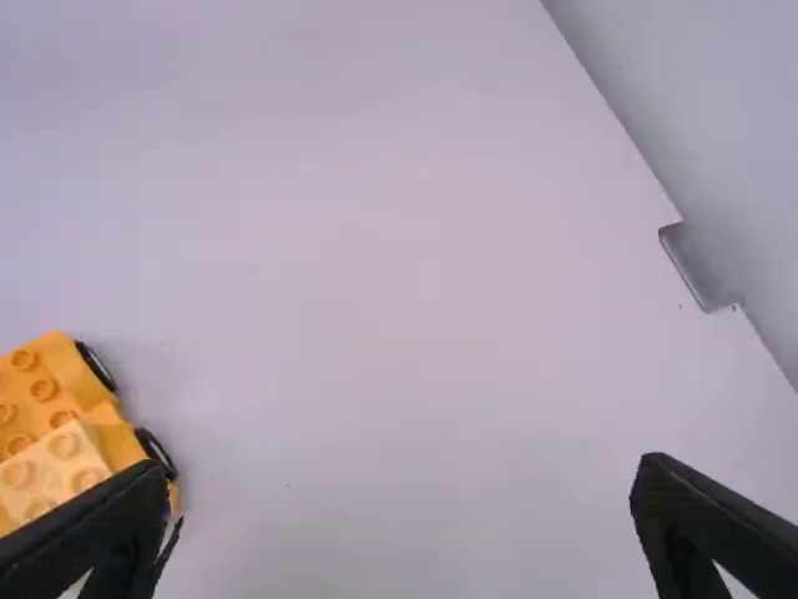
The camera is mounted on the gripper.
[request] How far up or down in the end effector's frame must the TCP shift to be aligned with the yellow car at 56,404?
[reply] You'd move 0.051 m down.
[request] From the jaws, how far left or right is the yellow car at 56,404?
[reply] My estimate is 0.143 m left.
